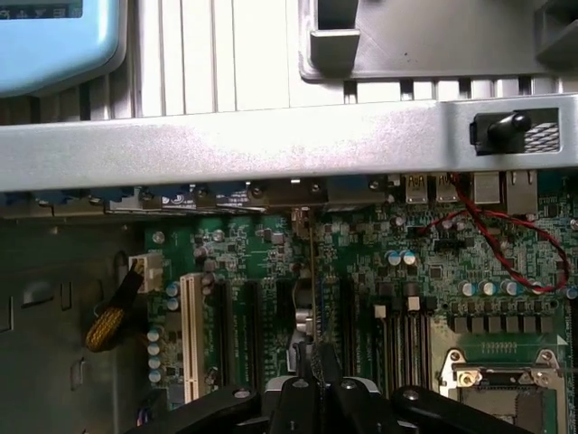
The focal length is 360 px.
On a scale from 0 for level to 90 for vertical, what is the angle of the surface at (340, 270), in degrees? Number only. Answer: 5
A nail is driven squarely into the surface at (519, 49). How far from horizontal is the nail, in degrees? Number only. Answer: 83
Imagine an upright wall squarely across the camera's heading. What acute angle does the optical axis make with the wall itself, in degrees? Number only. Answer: 6
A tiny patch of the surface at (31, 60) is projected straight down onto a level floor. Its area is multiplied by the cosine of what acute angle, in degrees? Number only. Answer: 13
